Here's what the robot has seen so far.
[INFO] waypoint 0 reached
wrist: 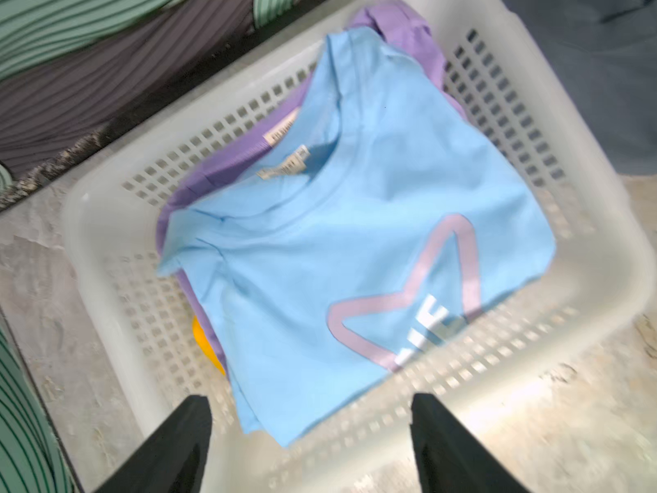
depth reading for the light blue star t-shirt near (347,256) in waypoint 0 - 0.218 meters
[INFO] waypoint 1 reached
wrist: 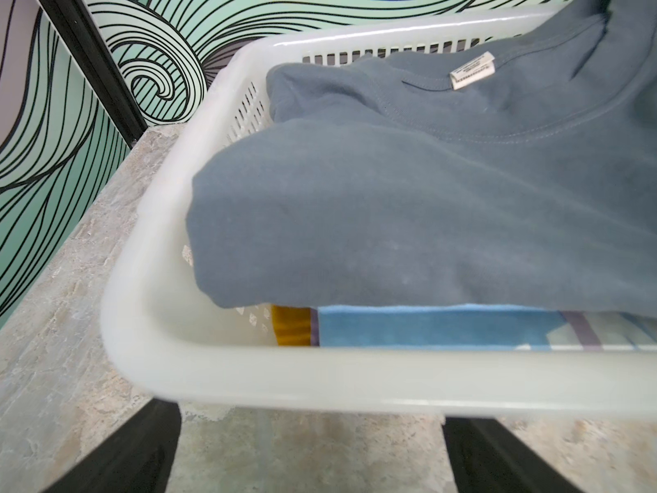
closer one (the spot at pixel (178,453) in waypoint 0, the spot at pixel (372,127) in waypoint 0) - The spot at pixel (178,453) in waypoint 0
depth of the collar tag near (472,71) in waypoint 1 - 0.198 meters
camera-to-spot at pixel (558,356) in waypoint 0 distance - 0.185 meters
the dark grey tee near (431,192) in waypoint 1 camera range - 0.113 meters
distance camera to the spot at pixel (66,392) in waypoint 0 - 0.292 meters
